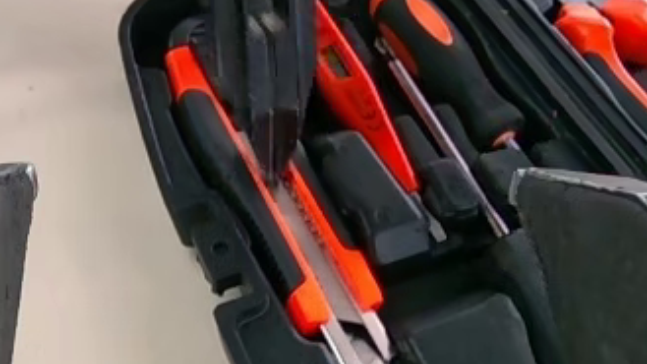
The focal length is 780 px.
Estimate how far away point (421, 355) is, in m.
0.221
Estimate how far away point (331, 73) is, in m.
0.287
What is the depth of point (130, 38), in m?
0.292
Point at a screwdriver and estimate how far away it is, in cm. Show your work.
Location: (415, 28)
Edge pixels: (423, 87), (470, 49)
Size in pixels = √((470 − 423)² + (87 − 49)²) = 60 px
True size ≈ 2.3 cm
Depth = focal length × true size ÷ size in pixels = 780 × 2.3 ÷ 60 = 29.9 cm
